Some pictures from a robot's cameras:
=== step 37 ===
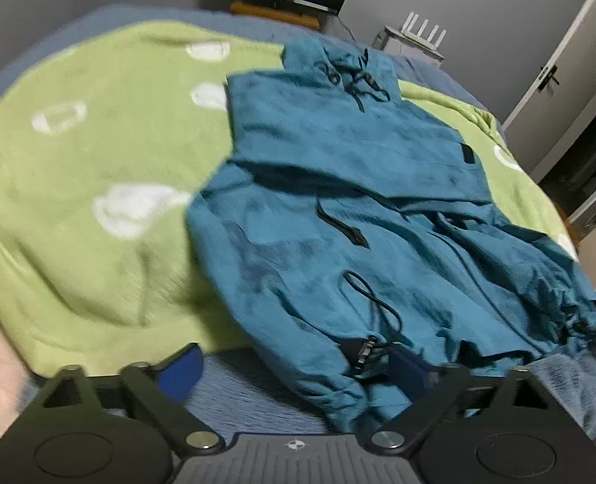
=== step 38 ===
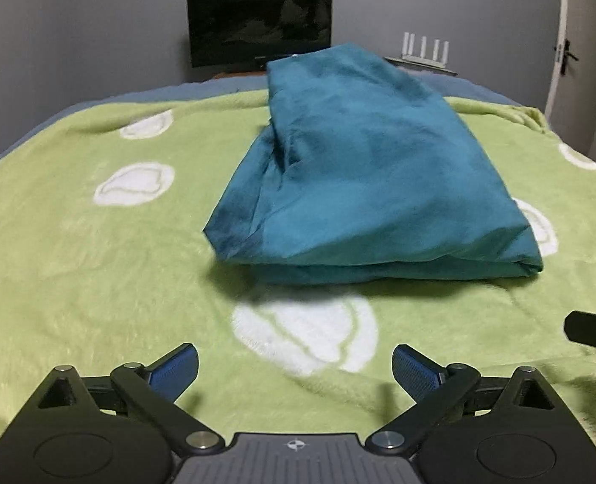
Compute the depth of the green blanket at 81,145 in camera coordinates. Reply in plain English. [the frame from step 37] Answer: Close to 382 millimetres.
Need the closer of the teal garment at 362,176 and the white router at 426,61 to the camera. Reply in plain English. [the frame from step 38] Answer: The teal garment is closest.
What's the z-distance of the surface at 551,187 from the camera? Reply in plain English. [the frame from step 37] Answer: Estimated at 2776 millimetres.
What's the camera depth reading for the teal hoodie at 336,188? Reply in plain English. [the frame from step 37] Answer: 480 millimetres.
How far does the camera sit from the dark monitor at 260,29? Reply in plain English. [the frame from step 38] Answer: It's 1528 millimetres away.
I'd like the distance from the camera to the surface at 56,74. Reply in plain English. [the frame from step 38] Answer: The surface at 56,74 sits about 1689 millimetres away.
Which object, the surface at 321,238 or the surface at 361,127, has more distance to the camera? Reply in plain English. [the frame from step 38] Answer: That's the surface at 361,127.
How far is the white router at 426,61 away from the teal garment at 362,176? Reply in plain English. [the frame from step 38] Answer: ~1845 millimetres
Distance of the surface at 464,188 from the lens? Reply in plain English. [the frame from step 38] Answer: That's 251 millimetres.
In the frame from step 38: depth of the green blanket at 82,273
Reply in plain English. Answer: Roughly 276 millimetres.
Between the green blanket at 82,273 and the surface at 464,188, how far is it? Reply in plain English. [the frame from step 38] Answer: I get 377 millimetres.
